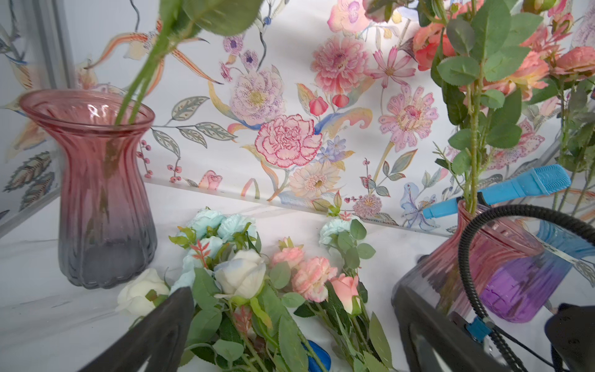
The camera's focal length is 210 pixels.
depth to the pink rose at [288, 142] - 0.51 meters.
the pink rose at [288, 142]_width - 0.14 meters.
